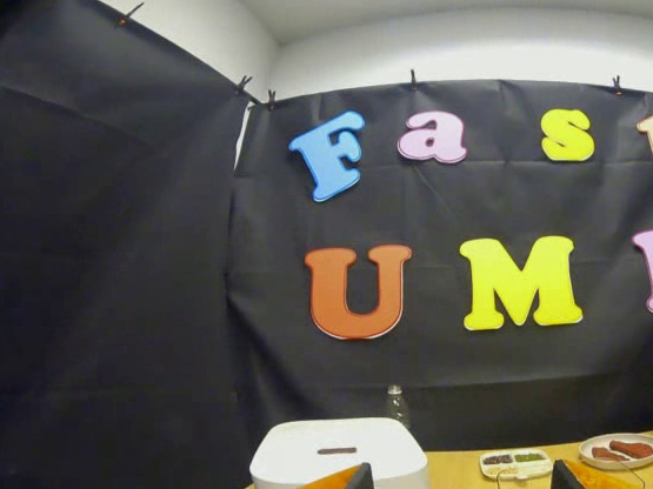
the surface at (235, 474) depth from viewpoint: 94.0 centimetres
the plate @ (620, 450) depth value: 49.3 centimetres
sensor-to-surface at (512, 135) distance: 108.7 centimetres
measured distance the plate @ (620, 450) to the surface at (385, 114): 134.9 centimetres
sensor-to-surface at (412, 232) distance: 109.7 centimetres
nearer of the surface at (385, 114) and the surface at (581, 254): the surface at (581, 254)
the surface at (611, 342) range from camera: 76.8 centimetres
